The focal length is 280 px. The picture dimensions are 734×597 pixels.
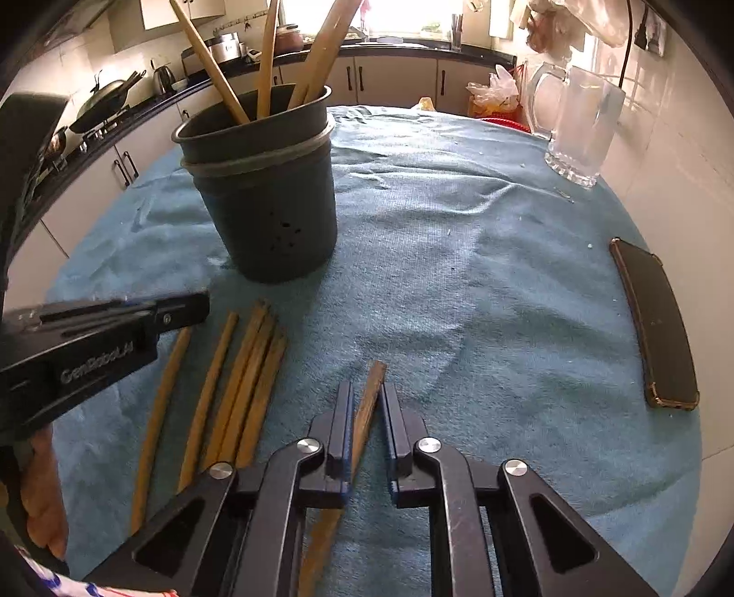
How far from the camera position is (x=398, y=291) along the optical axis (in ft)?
0.537

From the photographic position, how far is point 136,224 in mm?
230

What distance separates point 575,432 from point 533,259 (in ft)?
0.399

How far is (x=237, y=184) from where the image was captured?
110 mm

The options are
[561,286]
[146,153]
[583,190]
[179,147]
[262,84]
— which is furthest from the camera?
[146,153]

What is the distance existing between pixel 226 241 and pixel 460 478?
0.533ft

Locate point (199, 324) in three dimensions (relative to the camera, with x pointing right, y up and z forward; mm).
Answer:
(-104, -15, 153)

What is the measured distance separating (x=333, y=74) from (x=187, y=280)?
1.348m

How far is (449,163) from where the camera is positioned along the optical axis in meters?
0.258

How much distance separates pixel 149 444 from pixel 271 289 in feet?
0.396

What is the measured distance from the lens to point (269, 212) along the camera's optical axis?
0.129 metres

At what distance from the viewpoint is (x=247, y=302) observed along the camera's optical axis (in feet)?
0.531

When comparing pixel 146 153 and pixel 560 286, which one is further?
pixel 146 153

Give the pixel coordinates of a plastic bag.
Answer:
[496, 91]

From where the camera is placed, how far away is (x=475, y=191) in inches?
8.92

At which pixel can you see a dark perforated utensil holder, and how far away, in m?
[271,197], 0.122 m

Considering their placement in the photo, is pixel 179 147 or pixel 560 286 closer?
pixel 560 286

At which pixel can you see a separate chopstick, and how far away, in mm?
[369,391], 128 mm

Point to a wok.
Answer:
(100, 105)

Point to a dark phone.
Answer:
[657,321]

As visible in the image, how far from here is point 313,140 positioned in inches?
4.42

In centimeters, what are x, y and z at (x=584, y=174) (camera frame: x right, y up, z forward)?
(27.7, 16.4, 25.5)

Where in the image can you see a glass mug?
(583, 133)
